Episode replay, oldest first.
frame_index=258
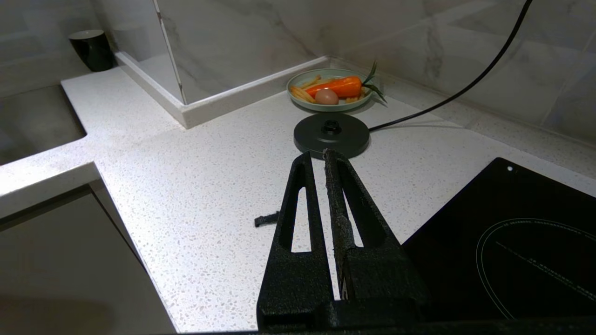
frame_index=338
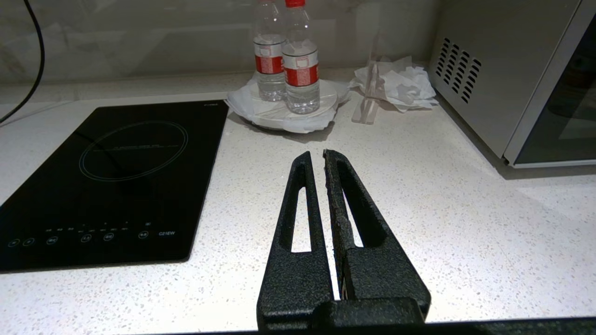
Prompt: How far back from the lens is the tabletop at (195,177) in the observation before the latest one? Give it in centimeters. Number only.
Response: 48.1

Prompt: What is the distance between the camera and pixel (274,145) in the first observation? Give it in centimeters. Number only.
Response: 53.6

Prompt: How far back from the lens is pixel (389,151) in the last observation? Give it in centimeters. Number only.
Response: 51.4

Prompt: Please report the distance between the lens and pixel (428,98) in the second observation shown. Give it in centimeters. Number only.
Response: 62.8

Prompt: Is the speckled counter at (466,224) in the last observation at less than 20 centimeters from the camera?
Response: nope

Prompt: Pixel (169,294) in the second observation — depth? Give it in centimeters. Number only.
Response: 33.1

